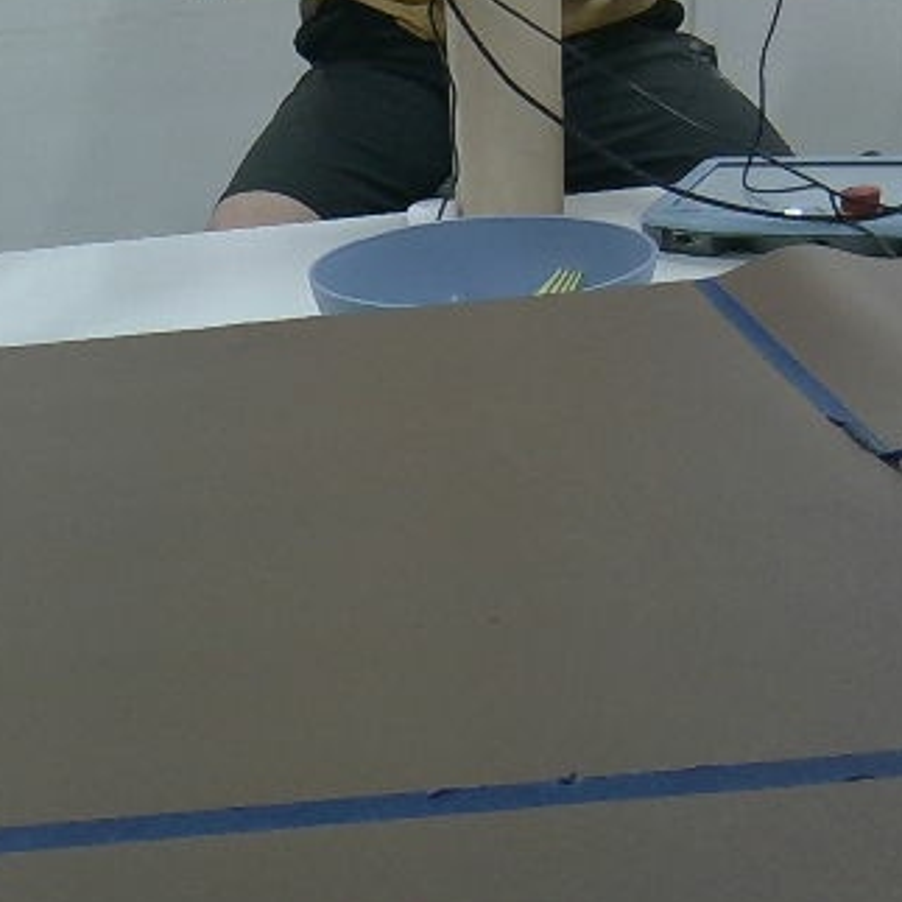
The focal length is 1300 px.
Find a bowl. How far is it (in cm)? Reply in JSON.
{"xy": [459, 258], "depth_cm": 81.2}
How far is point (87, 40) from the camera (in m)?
2.256
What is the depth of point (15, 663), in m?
0.380
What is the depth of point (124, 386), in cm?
58.3
